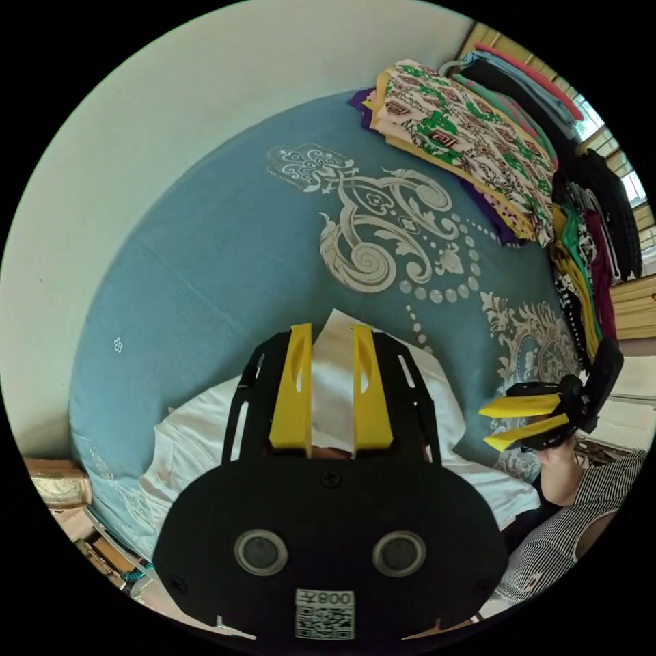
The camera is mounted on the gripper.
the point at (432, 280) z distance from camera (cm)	27
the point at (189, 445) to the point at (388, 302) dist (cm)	38
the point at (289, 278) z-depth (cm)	26
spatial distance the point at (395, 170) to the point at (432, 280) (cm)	24
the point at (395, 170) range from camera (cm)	28
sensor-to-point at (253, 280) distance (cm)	25
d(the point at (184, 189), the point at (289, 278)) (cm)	31
